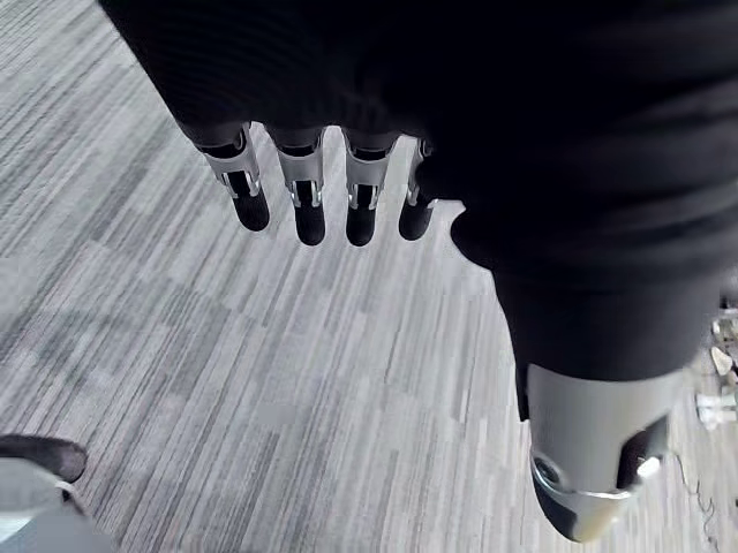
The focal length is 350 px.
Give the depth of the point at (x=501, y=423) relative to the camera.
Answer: 100.4 cm
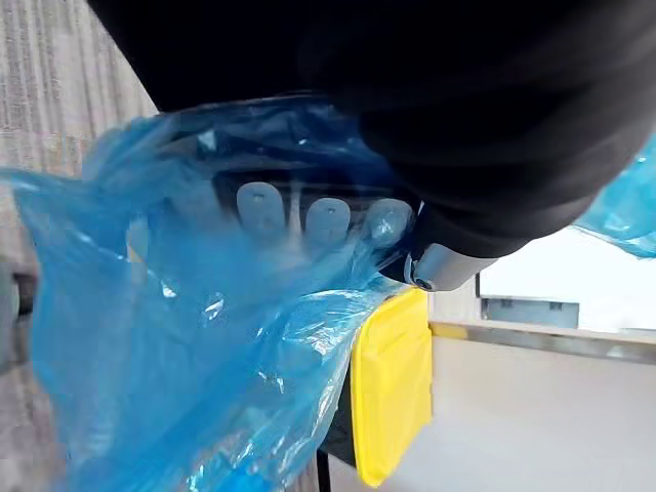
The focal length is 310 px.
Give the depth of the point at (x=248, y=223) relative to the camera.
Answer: 8.2 cm
